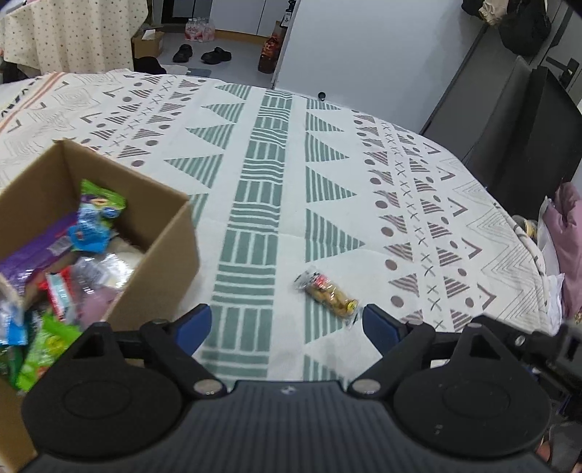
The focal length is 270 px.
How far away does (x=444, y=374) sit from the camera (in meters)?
0.057

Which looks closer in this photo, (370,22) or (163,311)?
(163,311)

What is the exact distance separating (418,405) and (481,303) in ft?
1.125

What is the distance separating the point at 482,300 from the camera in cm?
29.7

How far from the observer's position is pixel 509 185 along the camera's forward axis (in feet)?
1.553

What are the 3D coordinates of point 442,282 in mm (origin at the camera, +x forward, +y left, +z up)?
(300, -196, -51)

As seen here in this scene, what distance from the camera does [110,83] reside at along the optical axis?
0.401 m

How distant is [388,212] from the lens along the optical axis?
346mm

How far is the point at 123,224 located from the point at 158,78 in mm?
405

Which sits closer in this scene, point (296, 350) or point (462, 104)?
point (296, 350)

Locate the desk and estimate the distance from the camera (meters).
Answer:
[363, 175], 0.381 meters

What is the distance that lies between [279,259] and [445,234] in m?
0.257

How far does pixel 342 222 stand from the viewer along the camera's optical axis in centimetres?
31.5

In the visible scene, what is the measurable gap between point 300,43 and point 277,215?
1260mm

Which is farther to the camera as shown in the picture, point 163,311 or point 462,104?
point 462,104

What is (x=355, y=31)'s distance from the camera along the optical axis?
3.288 ft

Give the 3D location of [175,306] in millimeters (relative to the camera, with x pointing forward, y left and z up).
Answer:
(184, 82, -47)

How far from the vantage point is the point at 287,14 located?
1.176 metres
